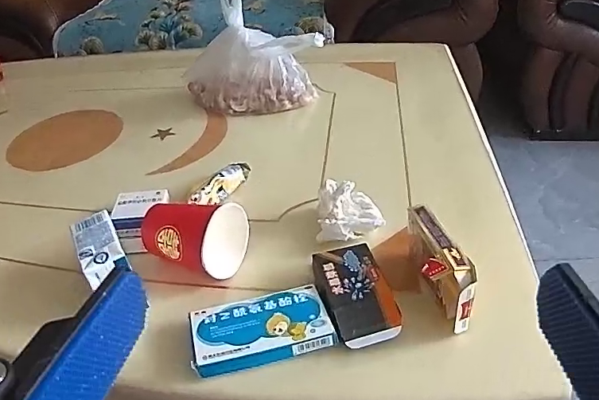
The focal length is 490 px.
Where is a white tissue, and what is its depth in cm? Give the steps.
Position in the image: (347, 214)
Endpoints: (317, 209), (379, 209)
Apparent size = 379 − 317 = 62 px
True size ≈ 6.2 cm
Distance = focal length × true size / apparent size = 490 × 6.2 / 62 = 49.0 cm
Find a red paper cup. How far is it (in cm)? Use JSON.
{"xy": [206, 240], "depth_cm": 40.2}
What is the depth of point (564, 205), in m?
1.229
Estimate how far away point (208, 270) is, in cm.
40.4
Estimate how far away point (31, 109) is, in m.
0.793
